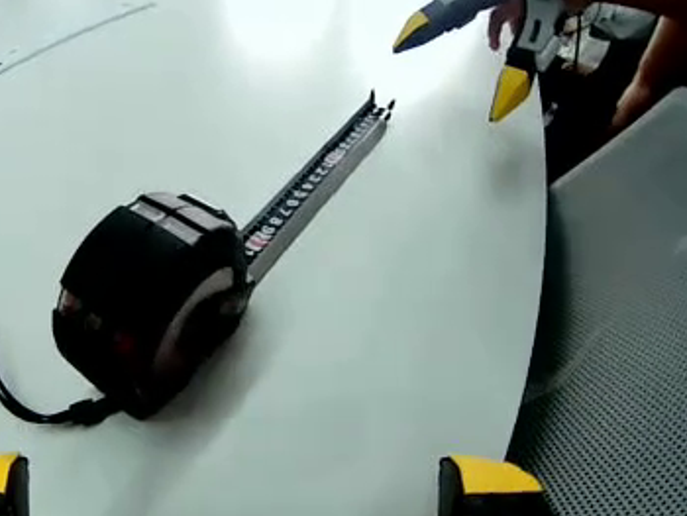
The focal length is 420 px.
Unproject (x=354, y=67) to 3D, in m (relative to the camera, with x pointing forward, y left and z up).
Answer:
(0.459, -0.021, 0.225)

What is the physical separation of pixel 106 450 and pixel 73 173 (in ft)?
0.664

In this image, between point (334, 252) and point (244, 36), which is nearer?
point (334, 252)

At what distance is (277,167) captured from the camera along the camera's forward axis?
302 mm

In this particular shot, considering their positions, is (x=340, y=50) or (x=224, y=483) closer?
(x=224, y=483)

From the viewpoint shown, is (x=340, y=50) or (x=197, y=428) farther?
(x=340, y=50)

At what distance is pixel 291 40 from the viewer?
1.574ft

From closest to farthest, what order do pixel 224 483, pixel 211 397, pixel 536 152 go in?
pixel 224 483 → pixel 211 397 → pixel 536 152

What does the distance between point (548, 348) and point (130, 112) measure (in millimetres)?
396

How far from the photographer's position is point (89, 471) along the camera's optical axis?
0.469 feet

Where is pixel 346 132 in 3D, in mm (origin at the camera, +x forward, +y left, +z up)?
(342, -5, 106)

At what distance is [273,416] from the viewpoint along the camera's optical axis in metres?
0.187

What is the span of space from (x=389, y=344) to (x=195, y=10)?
552mm

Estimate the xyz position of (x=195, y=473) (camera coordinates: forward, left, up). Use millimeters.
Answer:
(159, 63, -97)

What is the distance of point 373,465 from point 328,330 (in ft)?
0.254

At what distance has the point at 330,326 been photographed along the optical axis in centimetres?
22.8

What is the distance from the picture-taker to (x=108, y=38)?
41.0cm

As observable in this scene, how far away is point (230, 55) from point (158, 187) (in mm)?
238

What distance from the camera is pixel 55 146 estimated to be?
265 mm

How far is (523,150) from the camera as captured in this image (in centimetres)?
43.4

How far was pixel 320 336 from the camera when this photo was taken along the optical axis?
222mm

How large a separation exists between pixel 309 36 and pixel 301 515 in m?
0.536

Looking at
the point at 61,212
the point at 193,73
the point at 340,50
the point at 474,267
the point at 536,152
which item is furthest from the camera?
the point at 340,50
